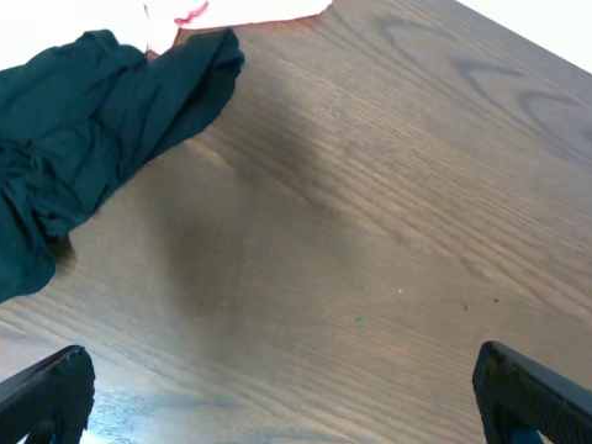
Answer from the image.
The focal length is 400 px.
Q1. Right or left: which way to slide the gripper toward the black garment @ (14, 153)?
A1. left

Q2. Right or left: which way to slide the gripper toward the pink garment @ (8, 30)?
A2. left

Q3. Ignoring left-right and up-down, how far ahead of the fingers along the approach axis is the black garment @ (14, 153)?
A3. 0.190 meters

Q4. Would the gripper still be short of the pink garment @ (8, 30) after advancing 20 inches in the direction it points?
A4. no

